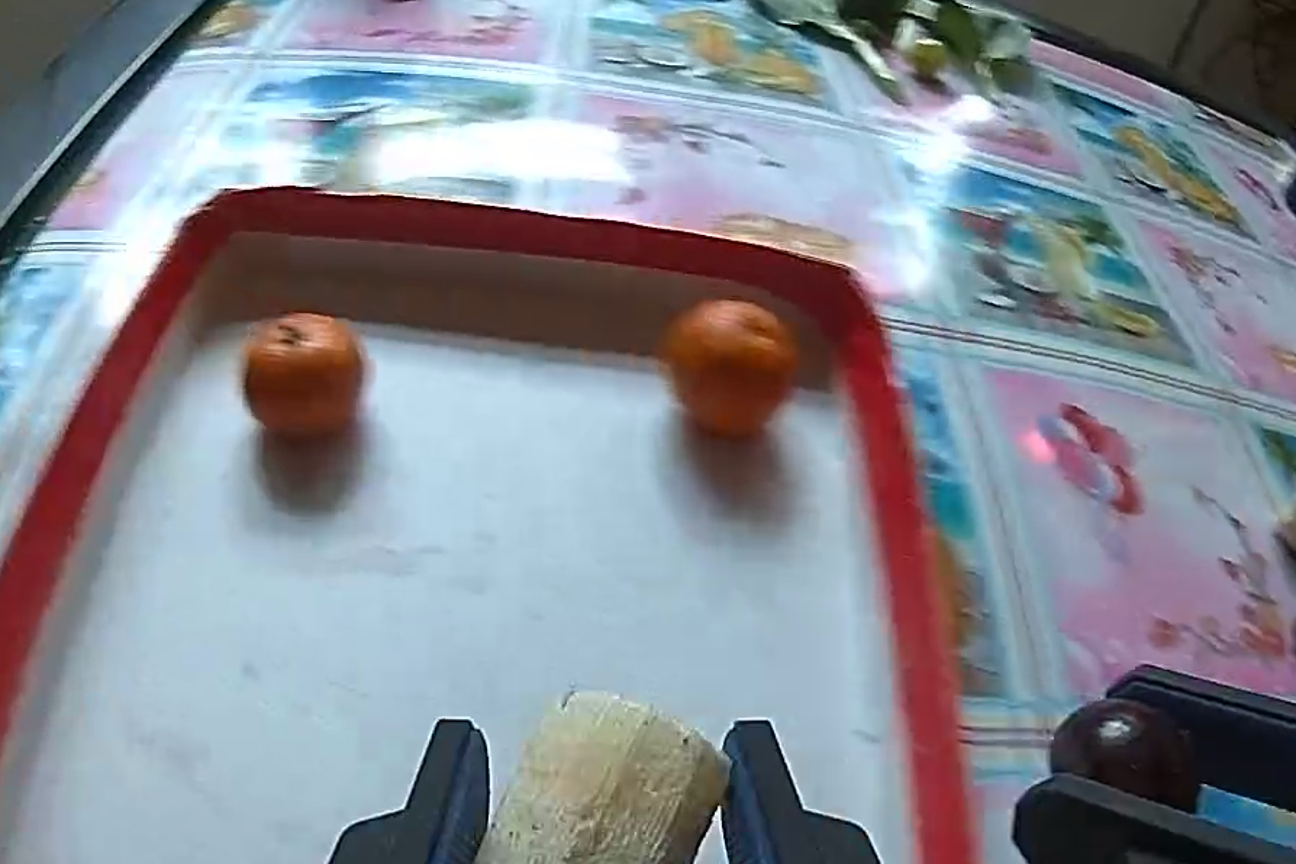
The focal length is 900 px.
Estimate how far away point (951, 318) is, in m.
0.308
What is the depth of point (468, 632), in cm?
20.3
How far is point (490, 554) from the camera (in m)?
0.217
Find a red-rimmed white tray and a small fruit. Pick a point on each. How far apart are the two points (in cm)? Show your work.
Red-rimmed white tray: at (222, 642), depth ≈ 19.2 cm
Small fruit: at (303, 361), depth ≈ 21.1 cm
Gap in the image plane ≈ 6.9 cm
Depth gap = 21.1 - 19.2 = 1.9 cm
Straight-line distance = √(gap in the image plane² + depth gap²) = √(6.9² + 1.9²) = 7.2 cm
